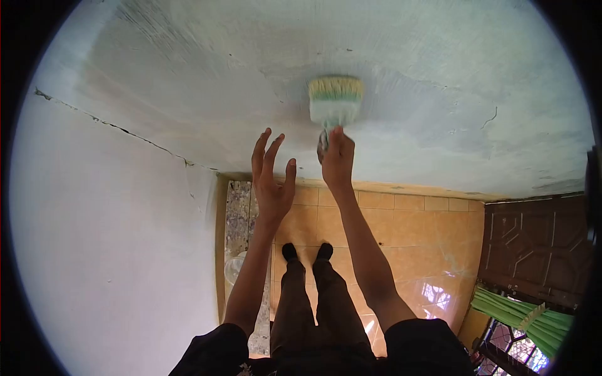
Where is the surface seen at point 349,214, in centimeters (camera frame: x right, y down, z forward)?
(8.2, 3.7, 35.5)

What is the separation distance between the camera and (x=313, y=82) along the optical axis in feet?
0.717

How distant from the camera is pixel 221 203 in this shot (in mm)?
1049

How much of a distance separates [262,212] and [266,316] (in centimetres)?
83.8

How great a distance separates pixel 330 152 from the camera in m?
0.310

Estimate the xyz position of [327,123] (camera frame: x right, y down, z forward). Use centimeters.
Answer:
(3.4, -10.9, 27.7)

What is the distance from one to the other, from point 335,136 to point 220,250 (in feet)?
3.016

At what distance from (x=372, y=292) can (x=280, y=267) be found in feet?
3.656

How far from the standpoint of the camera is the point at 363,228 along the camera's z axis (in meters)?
0.357

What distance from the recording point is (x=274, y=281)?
52.11 inches

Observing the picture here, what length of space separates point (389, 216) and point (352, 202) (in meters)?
1.199

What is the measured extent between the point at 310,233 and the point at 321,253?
179 mm

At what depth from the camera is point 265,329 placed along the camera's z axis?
2.877 feet

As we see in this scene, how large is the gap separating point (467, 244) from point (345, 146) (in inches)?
72.17

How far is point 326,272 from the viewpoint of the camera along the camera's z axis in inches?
49.88

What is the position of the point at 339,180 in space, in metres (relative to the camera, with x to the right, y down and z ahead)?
(0.059, -0.025, 0.333)

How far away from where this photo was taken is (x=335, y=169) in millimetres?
323

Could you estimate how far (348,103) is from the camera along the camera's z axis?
24.3 cm
